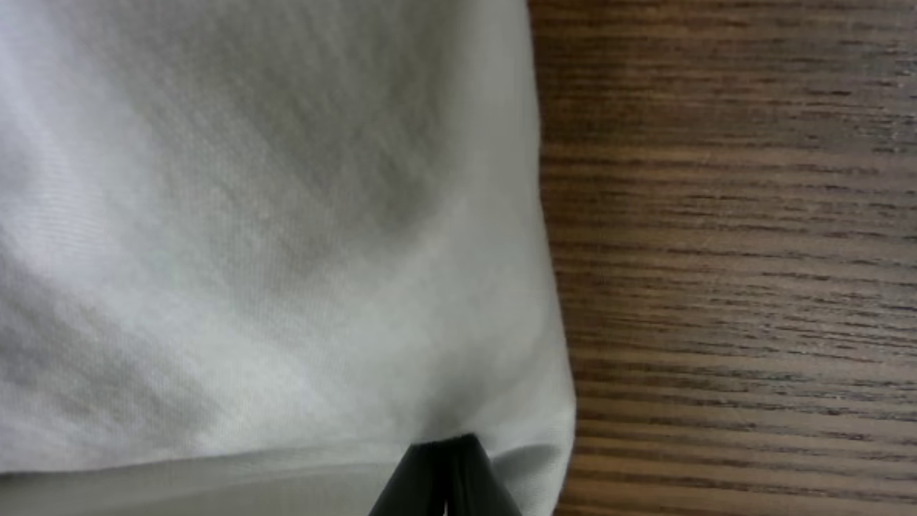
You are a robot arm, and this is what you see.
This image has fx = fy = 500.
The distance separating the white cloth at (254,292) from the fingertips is 45 mm.
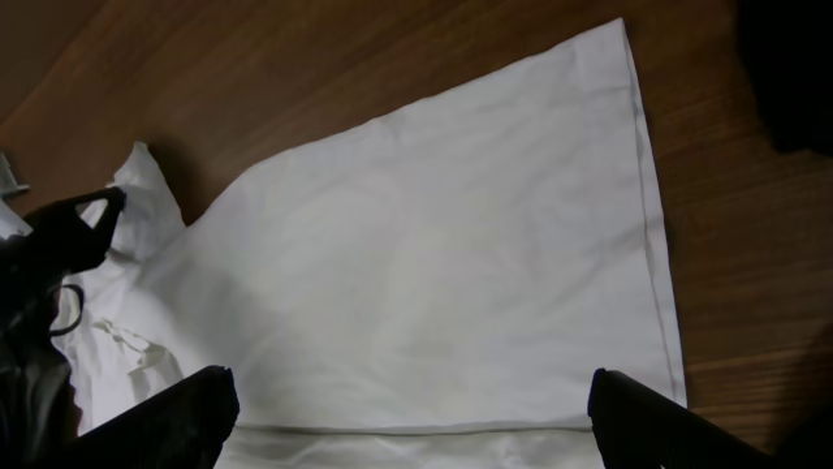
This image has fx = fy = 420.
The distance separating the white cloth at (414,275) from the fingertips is 225 mm.
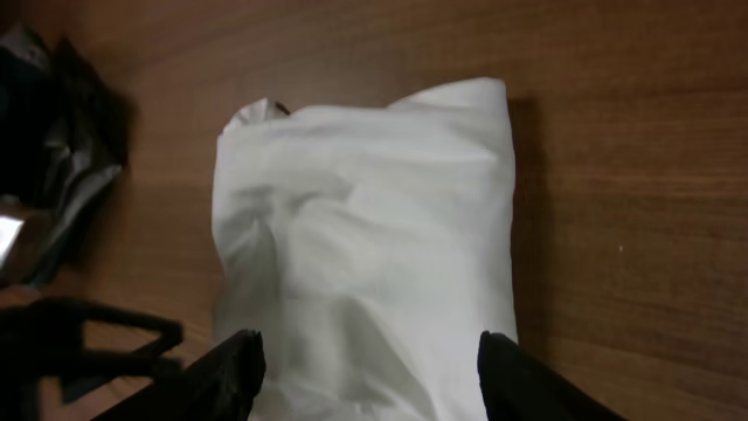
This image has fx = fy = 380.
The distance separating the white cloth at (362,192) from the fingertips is 152 mm.
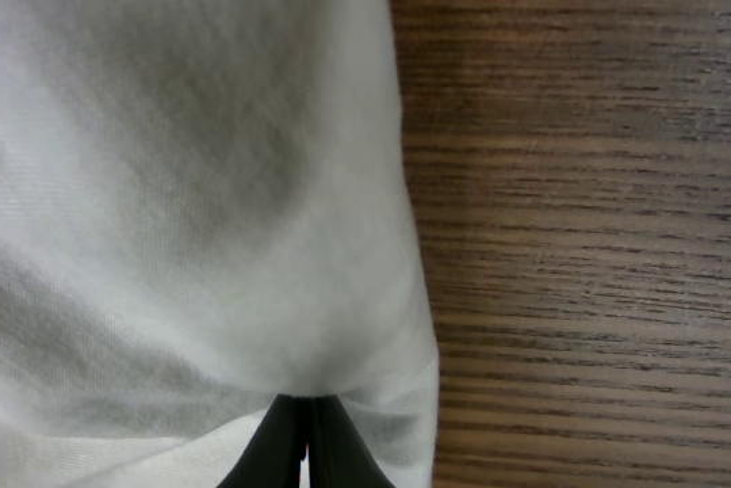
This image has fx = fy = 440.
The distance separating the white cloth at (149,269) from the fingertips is 43 mm.
